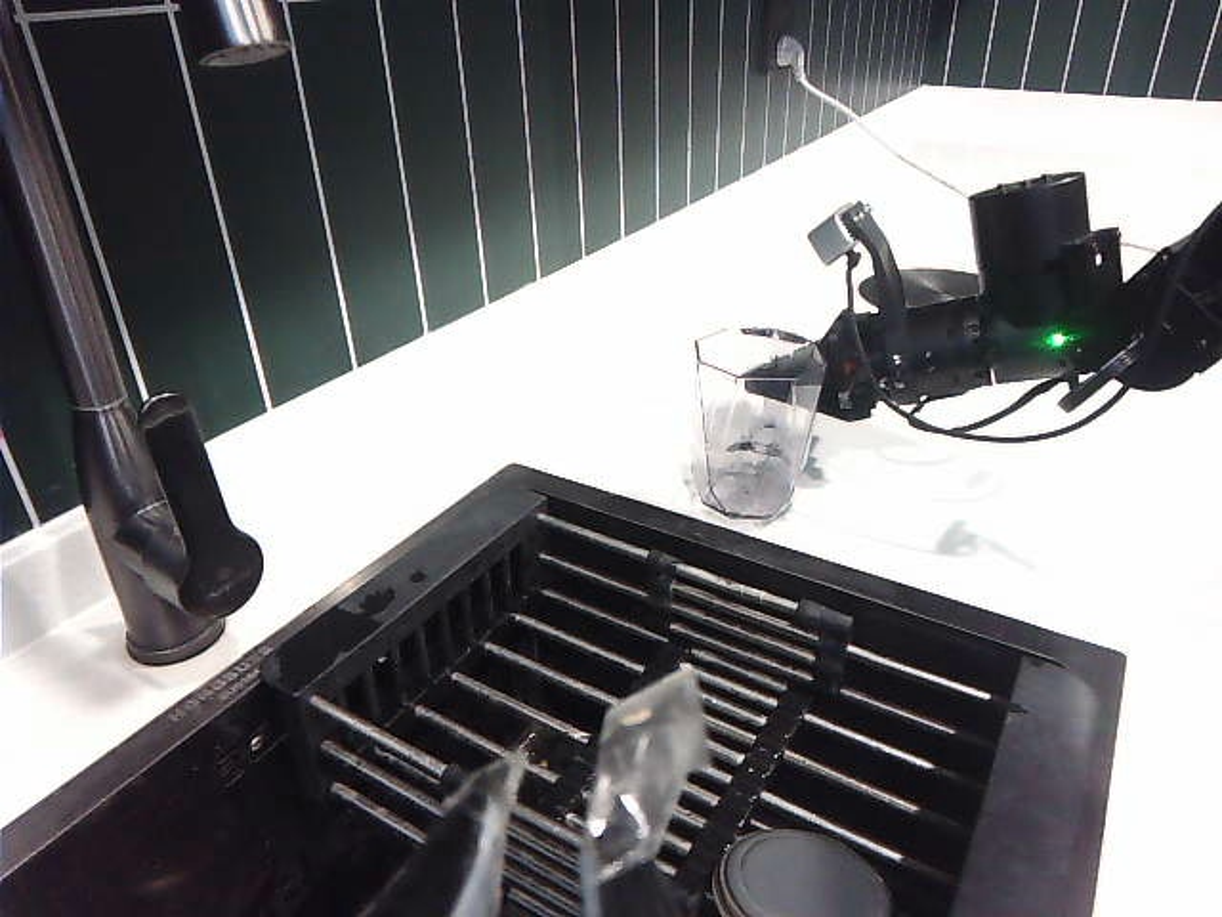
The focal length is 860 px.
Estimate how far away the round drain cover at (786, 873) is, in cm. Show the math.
Actual size ≈ 7.3 cm
Endpoints: (718, 873), (875, 873)
Size in the image = 875 - 718 = 157 px
Distance = focal length · actual size / size in the image = 860 · 7.3 / 157 = 40.0 cm
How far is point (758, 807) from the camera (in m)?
0.457
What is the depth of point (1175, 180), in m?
1.281
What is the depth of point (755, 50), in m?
1.067
